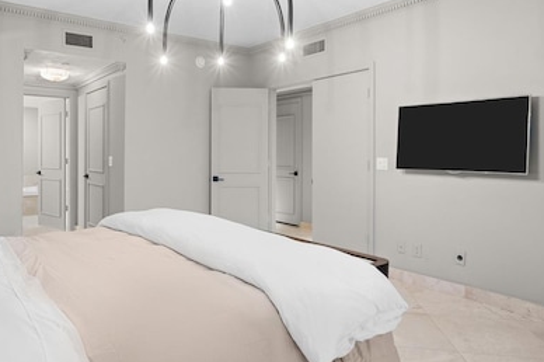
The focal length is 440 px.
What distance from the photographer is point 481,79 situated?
12.0 ft

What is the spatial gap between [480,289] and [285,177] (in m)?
4.17

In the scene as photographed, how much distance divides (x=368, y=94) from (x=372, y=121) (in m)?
0.28

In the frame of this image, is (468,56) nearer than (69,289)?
No

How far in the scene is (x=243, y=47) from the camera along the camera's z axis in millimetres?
5735

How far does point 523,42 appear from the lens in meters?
3.43

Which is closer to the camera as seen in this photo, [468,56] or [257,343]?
[257,343]

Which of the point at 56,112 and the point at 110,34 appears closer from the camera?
the point at 110,34

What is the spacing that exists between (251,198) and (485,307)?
2.83 meters

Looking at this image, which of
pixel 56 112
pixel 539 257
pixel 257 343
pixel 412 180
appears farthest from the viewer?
pixel 56 112

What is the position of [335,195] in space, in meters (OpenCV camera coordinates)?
(0.66, 0.15, 4.82)

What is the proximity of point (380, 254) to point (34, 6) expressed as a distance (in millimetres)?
4177

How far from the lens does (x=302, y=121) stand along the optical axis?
7.31 m

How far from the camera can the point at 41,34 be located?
13.6ft

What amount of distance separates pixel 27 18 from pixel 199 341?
405 centimetres

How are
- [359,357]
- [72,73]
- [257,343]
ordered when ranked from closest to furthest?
[257,343]
[359,357]
[72,73]

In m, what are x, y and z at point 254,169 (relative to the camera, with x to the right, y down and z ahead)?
(-0.24, -0.16, 5.58)

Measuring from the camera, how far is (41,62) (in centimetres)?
482

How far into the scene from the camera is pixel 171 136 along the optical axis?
5.14 metres

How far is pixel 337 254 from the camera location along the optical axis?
210cm

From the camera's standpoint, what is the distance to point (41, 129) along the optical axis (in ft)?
22.5

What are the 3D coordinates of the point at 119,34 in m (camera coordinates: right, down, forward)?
(-1.72, -1.65, 4.67)

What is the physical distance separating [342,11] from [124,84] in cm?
253
